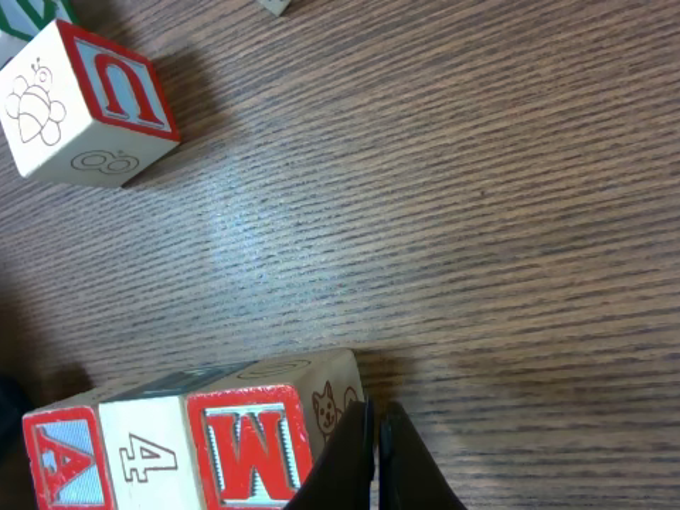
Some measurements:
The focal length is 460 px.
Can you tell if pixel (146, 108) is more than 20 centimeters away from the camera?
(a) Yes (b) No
b
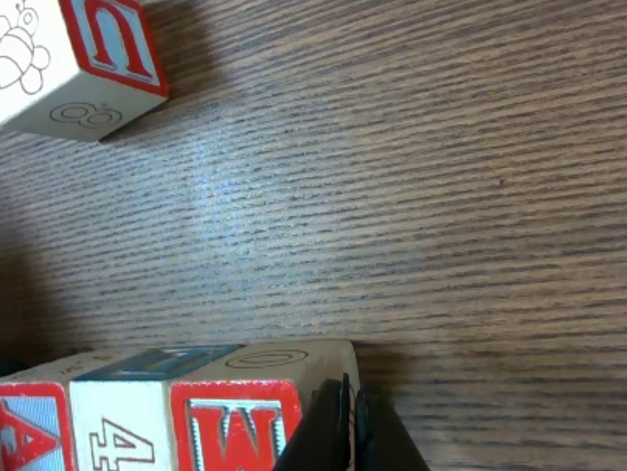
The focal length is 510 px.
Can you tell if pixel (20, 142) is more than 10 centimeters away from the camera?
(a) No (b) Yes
b
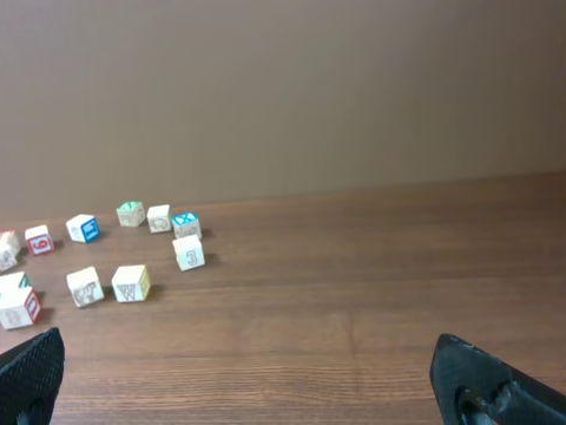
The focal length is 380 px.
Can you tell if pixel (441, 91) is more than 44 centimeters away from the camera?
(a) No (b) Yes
b
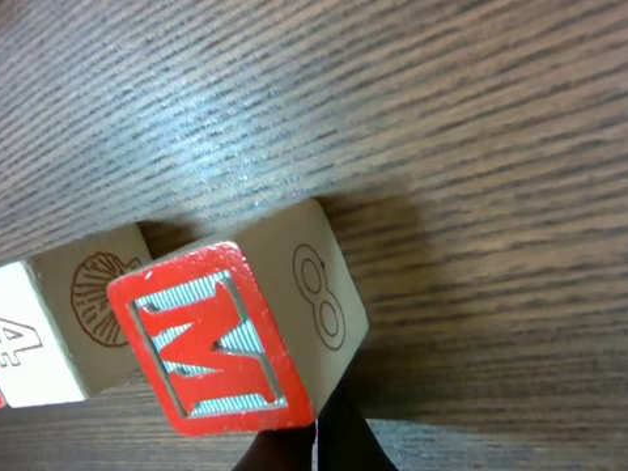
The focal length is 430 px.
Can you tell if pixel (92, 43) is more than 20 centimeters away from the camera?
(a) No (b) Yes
a
